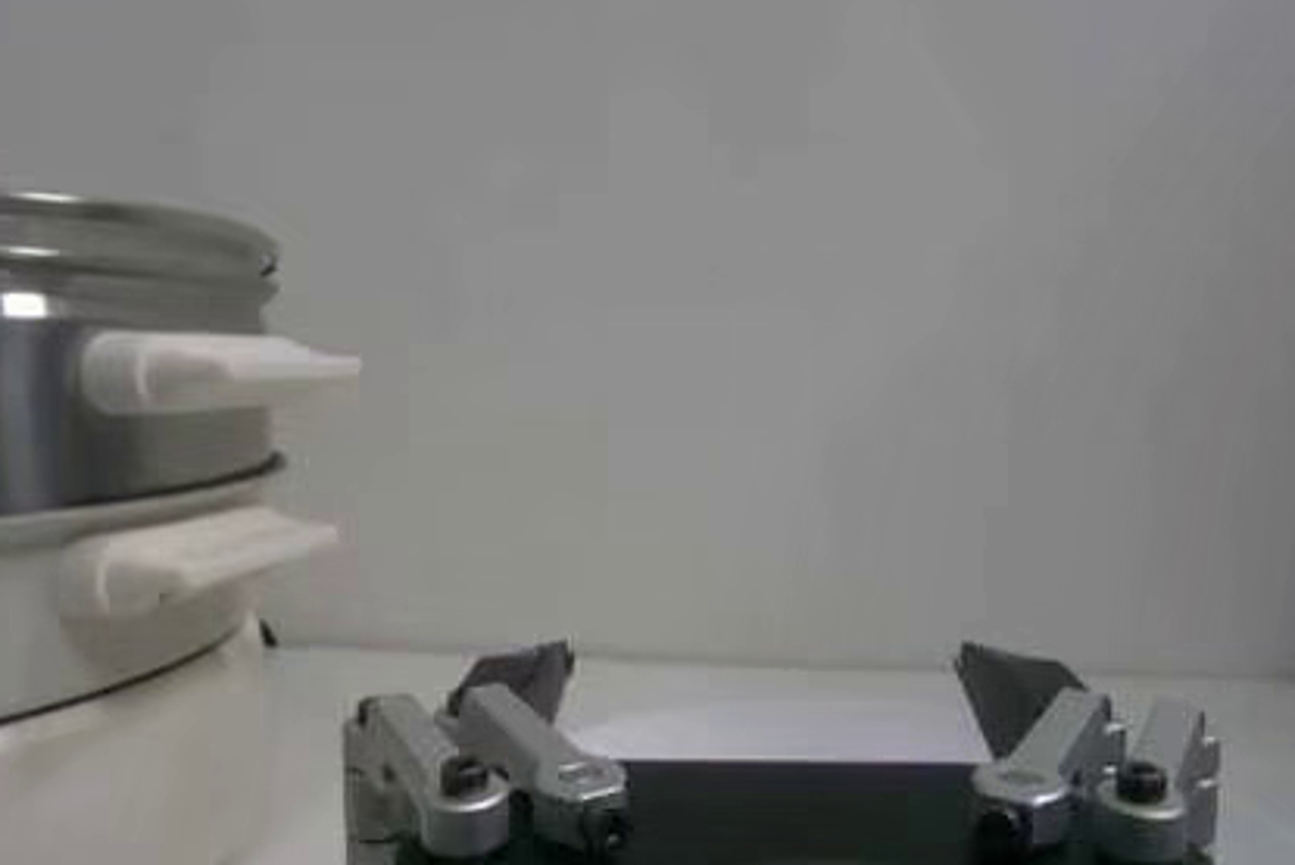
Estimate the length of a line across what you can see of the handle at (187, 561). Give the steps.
Physical size ≈ 9.0 cm
Edges: (62, 586), (338, 533)
Size in the image = √((338 − 62)² + (586 − 533)²) = 281 px
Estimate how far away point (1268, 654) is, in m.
0.61
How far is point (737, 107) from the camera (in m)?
0.61
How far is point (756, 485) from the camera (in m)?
0.63
